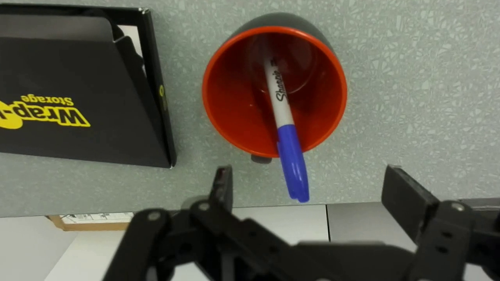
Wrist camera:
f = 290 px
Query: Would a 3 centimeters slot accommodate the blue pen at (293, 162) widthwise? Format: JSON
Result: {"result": true}
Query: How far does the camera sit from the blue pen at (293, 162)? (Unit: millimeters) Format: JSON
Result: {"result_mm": 179}
